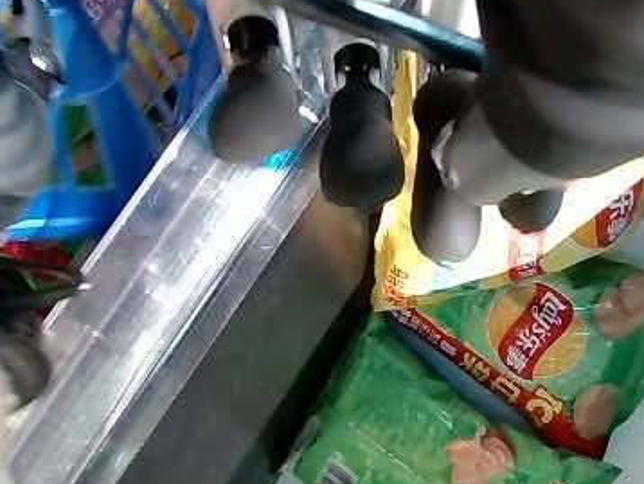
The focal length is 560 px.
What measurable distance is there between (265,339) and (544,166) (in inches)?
9.81

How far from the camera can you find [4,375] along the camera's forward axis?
195 mm

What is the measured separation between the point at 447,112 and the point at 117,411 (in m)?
0.21

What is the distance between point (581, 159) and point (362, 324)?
1.253 ft

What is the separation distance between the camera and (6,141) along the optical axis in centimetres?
22.8

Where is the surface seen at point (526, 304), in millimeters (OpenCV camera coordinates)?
(157, 48, 427)

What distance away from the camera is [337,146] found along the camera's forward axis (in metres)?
0.11

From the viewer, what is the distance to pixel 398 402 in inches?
16.68

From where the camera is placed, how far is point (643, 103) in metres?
0.06

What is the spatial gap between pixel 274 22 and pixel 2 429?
15.1 cm

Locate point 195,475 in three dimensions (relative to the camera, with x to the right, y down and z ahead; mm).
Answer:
(-72, 134, 338)

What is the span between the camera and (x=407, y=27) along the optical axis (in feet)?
0.34

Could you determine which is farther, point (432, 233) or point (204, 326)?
point (204, 326)

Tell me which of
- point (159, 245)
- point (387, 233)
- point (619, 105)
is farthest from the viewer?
point (387, 233)

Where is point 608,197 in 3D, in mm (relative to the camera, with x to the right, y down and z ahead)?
(174, -27, 331)

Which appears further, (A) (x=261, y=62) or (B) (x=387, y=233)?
(B) (x=387, y=233)

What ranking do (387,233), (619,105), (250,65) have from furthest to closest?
(387,233) > (250,65) > (619,105)

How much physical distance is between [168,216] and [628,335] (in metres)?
0.34

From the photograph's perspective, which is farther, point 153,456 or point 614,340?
point 614,340

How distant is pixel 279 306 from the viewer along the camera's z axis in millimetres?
309

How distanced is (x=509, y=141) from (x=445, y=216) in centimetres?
3.5

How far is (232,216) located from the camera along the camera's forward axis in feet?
0.81

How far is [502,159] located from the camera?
0.09 m
